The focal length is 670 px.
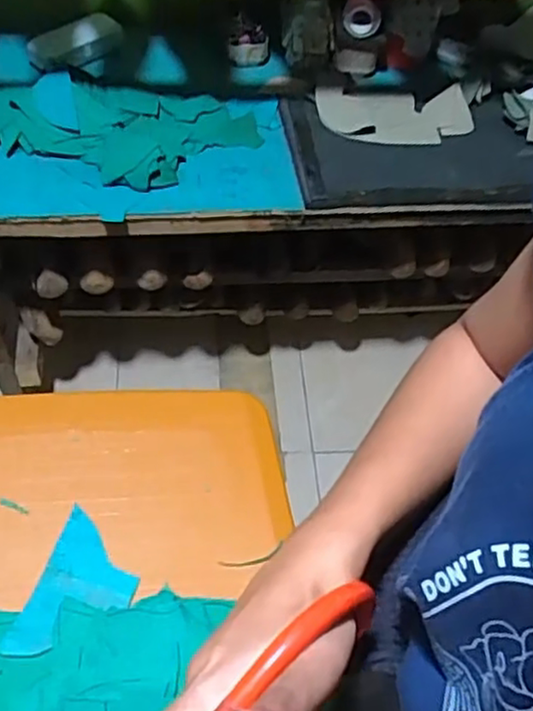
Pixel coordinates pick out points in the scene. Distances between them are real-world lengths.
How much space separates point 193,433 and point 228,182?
0.461 m

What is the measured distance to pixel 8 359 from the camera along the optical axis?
3.680ft

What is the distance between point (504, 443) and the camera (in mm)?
251

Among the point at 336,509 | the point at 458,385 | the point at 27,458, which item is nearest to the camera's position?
the point at 336,509

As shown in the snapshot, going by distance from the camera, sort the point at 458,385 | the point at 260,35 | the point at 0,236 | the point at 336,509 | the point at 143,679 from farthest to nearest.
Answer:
the point at 260,35 → the point at 0,236 → the point at 143,679 → the point at 458,385 → the point at 336,509

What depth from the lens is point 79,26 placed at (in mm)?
943

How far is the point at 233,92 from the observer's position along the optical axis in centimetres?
103.5

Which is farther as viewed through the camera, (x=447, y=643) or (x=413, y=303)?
(x=413, y=303)

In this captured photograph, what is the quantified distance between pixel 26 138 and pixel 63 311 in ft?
1.271

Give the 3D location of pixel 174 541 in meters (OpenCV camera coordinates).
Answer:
(-0.072, 0.144, 0.529)

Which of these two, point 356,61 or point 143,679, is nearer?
point 143,679

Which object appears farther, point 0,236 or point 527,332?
point 0,236

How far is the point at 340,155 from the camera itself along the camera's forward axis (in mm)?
972

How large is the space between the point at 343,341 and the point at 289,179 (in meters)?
0.612

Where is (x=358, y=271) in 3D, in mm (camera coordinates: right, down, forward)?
(157, -145, 1163)

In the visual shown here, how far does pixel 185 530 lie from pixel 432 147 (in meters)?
0.744

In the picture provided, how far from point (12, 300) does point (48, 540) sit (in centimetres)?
65.3

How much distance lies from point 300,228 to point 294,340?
542mm

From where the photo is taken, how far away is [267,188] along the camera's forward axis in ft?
3.028

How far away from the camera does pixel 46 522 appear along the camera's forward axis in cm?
52.6

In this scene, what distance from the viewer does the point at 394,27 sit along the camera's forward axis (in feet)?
3.560

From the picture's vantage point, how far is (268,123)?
1.012 metres

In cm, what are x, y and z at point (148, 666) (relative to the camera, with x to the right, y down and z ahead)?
(-7.6, 20.0, 44.1)
